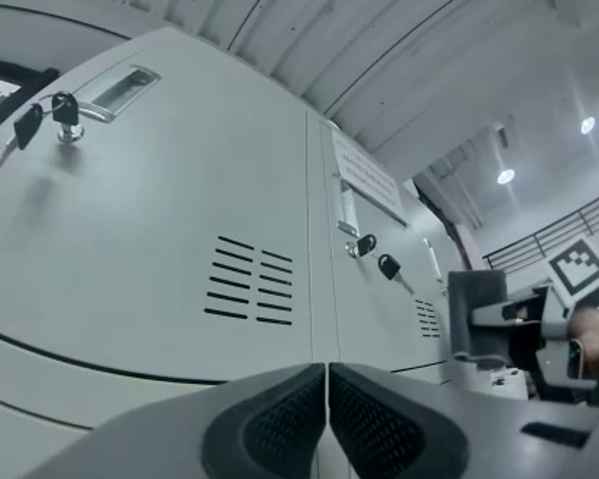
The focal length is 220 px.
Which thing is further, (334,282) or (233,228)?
(334,282)

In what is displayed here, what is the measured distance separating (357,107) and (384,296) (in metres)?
1.483

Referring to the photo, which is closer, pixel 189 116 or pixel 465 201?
pixel 189 116

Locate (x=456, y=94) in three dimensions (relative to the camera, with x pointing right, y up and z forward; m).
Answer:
(0.989, 0.971, 1.068)

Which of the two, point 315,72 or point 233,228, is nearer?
point 233,228

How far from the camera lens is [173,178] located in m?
0.161

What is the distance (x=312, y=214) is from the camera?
0.804 ft

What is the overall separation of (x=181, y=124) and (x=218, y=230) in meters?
0.119

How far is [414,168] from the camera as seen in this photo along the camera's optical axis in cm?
140.1

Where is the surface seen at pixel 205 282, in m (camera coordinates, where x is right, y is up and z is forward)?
(-0.064, -0.028, 0.141)

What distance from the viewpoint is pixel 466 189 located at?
4225mm

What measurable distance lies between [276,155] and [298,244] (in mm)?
120

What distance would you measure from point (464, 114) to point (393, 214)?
4.229 feet

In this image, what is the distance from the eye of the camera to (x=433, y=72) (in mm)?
1049

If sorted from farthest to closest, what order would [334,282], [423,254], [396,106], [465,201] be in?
[465,201]
[396,106]
[423,254]
[334,282]

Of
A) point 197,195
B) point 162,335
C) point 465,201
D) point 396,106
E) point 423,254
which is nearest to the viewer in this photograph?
point 162,335

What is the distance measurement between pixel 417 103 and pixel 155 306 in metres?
1.723

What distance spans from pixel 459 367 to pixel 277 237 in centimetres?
41.1

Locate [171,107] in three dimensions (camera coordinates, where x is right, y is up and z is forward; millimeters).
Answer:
(-132, 135, 192)

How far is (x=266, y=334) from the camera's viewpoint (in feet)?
0.486

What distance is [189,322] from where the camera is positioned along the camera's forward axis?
12.3 centimetres

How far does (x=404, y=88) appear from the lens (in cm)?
117.7

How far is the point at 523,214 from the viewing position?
3.873m
